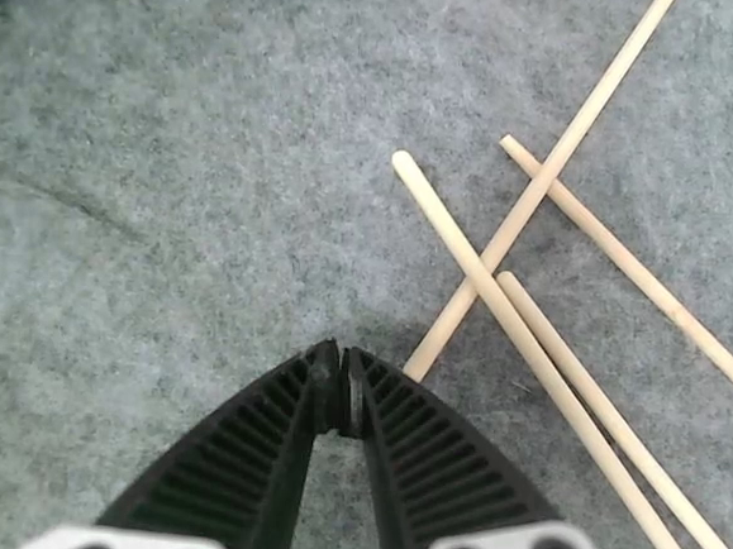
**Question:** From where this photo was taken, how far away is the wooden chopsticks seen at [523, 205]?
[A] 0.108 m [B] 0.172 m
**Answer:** B

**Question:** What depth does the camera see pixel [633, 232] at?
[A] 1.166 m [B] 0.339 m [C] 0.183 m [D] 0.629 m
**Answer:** C

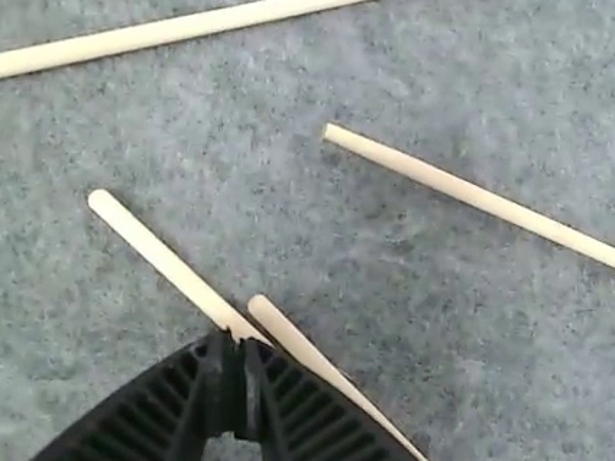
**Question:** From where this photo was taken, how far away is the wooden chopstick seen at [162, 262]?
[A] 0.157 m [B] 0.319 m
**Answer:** A

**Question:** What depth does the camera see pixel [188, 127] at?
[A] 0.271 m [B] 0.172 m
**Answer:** B

